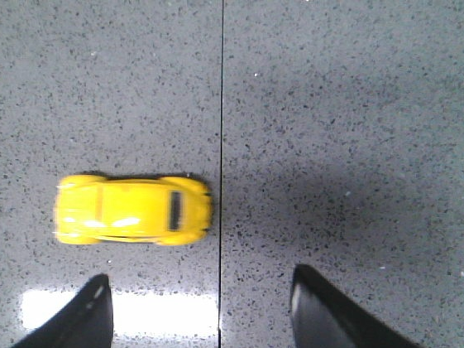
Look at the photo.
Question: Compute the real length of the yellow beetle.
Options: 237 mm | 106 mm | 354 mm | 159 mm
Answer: 106 mm

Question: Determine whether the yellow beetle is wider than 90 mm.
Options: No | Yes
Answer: No

